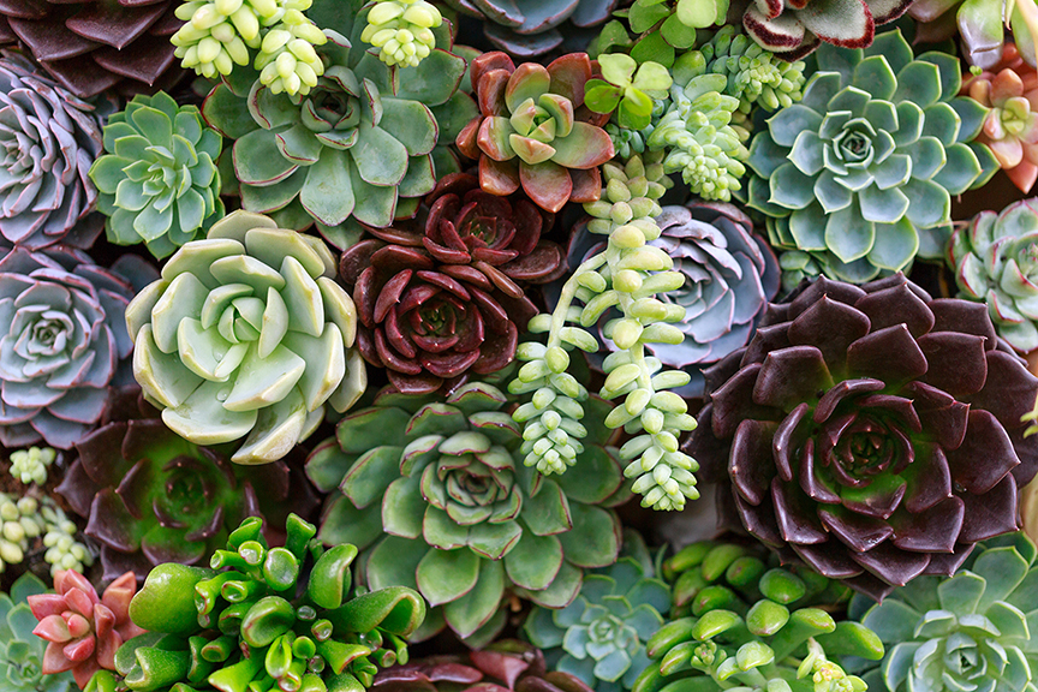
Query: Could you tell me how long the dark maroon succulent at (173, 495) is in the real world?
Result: It's 9.8 cm long.
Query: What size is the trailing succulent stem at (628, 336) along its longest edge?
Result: close to 11.6 cm
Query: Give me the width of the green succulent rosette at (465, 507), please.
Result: About 12.2 cm across.
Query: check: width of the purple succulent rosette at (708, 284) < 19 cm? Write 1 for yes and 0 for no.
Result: 1
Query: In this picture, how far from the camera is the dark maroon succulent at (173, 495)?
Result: I'd say 39.0 cm.
